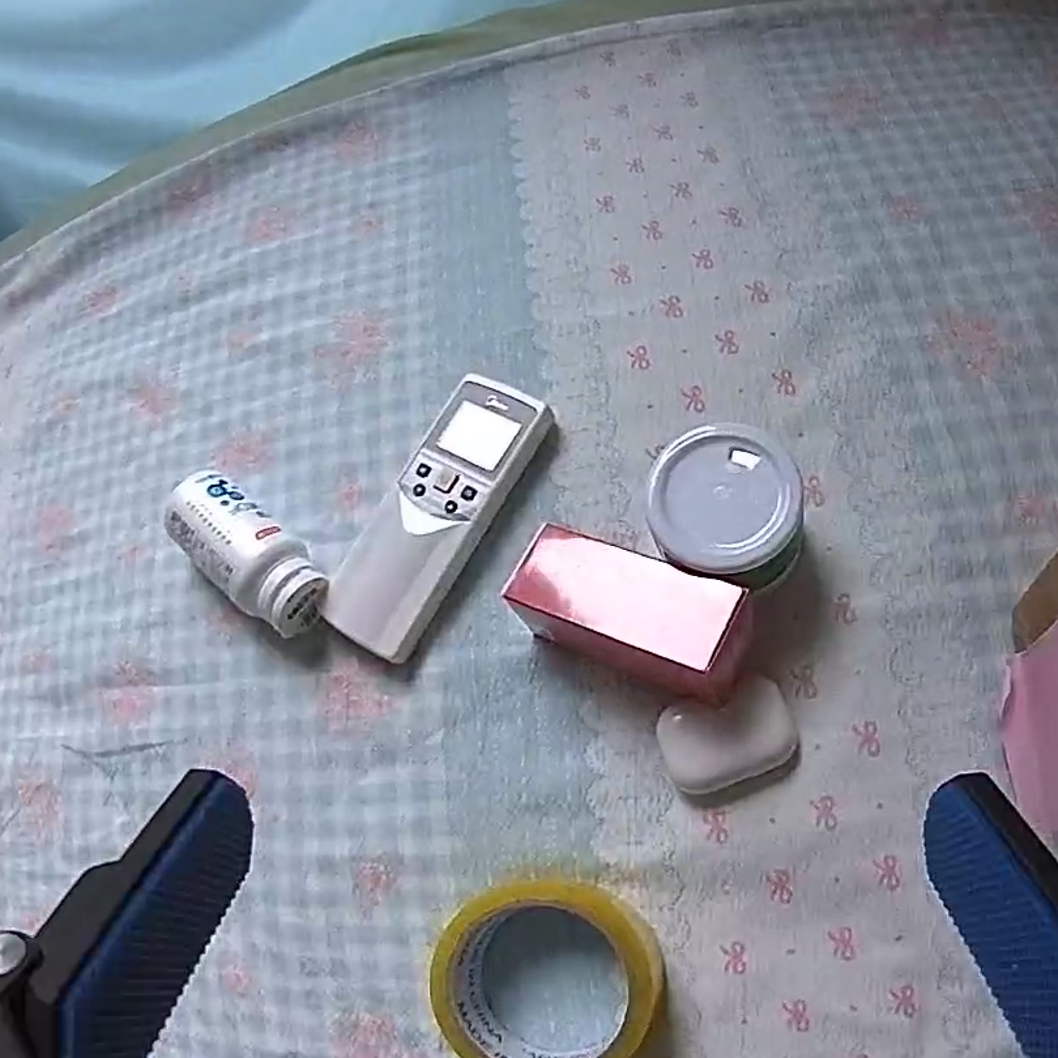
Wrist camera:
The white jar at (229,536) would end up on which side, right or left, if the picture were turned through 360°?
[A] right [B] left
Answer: [B]
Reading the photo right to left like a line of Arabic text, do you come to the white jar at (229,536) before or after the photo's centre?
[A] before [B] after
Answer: [B]
